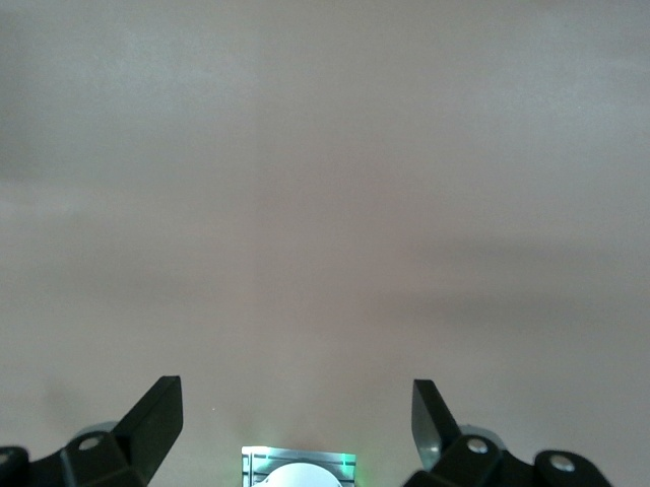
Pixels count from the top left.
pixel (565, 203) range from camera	54.0cm.
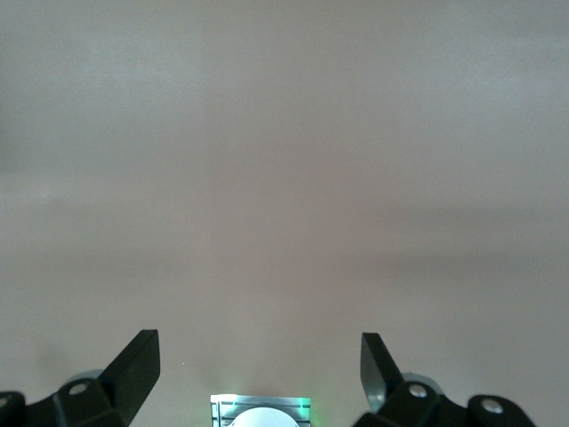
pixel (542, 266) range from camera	57.2cm.
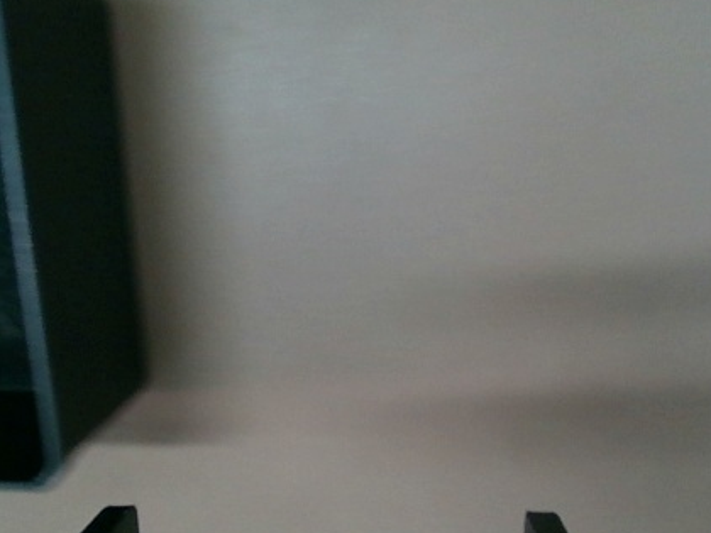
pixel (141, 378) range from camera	38.1cm.
